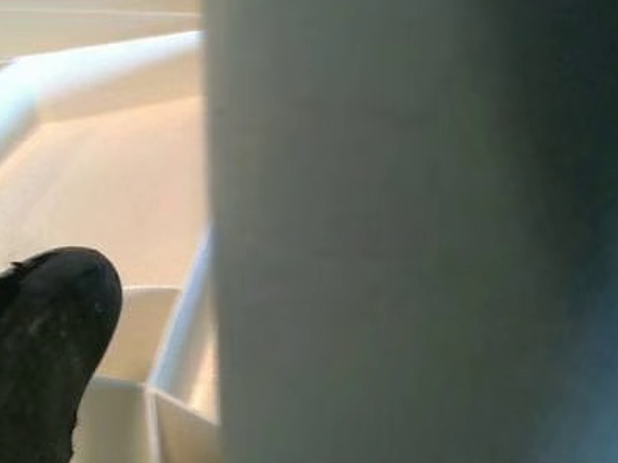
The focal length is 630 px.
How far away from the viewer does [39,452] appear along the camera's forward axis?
0.069m

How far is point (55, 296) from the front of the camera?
0.075 m

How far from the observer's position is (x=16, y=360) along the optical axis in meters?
0.066

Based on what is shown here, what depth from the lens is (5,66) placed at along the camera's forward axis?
0.673ft

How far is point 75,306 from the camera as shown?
0.256 ft

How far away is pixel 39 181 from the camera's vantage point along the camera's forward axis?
0.196 m

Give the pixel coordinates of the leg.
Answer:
(461, 236)

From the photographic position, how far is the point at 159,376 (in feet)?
0.349

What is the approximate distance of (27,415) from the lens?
0.066 meters
